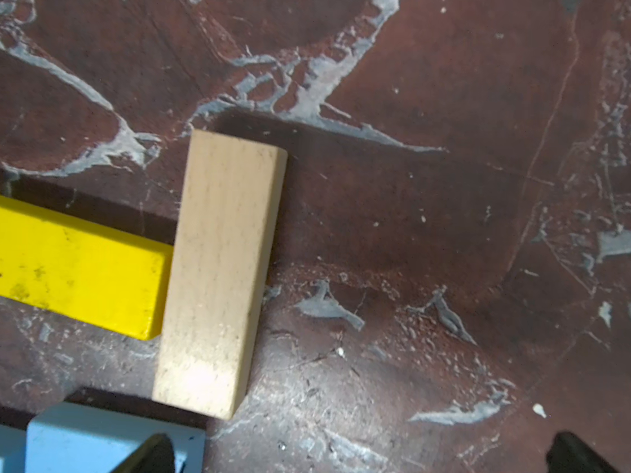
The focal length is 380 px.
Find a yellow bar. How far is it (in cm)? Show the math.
Location: (27, 253)
Edges: (28, 304), (56, 212)
Apparent span = sqrt((56 - 28)**2 + (304 - 212)**2) = 96 px
Physical span ~ 3.2 cm
Depth = focal length * physical span / apparent span = 380 * 3.2 / 96 = 12.7 cm
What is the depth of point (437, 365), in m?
0.140
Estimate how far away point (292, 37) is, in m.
0.134
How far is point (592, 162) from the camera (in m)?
0.130
